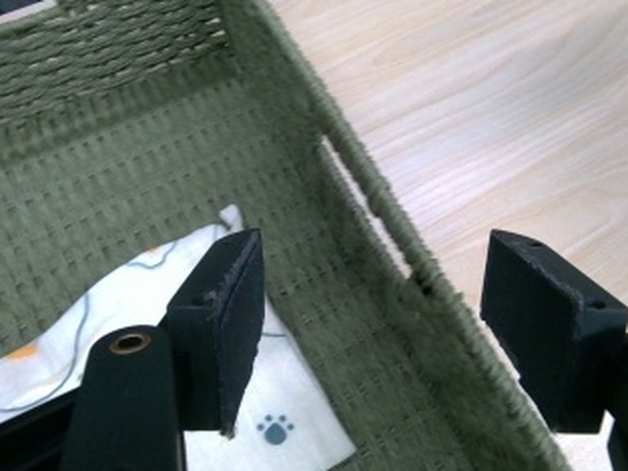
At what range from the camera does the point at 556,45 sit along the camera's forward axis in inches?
13.11

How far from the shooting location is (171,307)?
72mm

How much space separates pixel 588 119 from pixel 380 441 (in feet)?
0.885

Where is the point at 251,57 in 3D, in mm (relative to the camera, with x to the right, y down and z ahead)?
(-38, -110, 269)

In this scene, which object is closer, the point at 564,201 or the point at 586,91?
the point at 564,201

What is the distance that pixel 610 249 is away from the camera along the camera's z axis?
0.274 metres

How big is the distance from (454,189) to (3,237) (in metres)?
0.291

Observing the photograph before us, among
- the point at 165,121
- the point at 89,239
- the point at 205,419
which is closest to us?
the point at 205,419

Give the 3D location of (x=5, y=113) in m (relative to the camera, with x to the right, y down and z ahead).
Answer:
(-0.205, -0.081, 0.299)

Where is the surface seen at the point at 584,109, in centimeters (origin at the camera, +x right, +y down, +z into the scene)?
(20.2, -9.4, 31.2)

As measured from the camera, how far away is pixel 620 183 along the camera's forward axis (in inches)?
11.46

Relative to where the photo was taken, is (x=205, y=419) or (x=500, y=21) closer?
(x=205, y=419)

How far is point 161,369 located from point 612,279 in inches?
11.62

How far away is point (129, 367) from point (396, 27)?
344 millimetres

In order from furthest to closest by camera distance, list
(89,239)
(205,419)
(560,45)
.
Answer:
(560,45), (89,239), (205,419)

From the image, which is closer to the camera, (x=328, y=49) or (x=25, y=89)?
(x=25, y=89)

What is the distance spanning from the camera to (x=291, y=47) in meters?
0.182

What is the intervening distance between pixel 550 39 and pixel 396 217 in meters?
0.280

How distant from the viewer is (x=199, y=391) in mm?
74

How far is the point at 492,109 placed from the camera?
1.025ft

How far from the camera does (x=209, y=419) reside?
0.075 meters

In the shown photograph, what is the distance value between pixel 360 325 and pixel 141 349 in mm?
199

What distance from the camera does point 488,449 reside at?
193 millimetres
